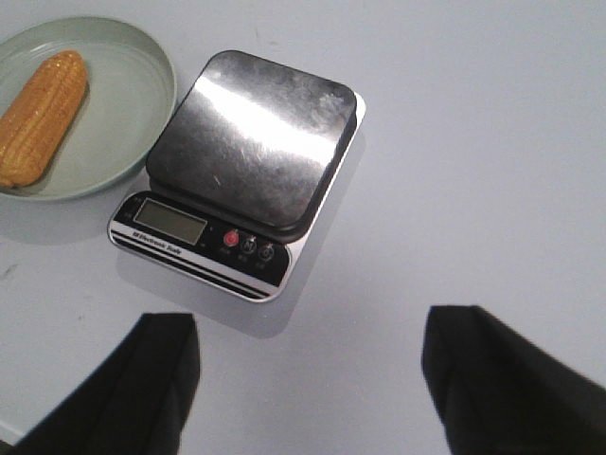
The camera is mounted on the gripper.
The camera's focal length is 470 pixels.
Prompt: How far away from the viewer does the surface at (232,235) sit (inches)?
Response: about 14.0 in

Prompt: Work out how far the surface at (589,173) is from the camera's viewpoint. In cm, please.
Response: about 40.2 cm

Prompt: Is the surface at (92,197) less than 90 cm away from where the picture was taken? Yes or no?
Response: yes

